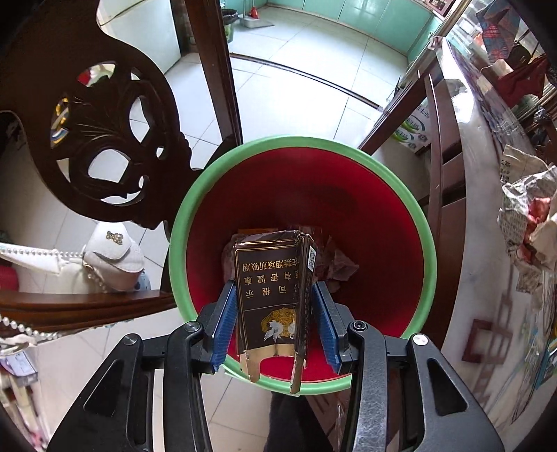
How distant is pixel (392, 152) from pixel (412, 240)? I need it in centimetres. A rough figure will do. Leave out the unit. 108
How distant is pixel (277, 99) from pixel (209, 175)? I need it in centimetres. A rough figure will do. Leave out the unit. 107
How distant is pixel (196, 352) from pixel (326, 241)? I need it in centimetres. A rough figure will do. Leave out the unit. 29
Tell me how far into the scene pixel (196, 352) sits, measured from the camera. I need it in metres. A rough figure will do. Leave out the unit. 0.07
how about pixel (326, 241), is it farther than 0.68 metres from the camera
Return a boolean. false
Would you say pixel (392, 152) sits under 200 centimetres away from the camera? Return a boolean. true
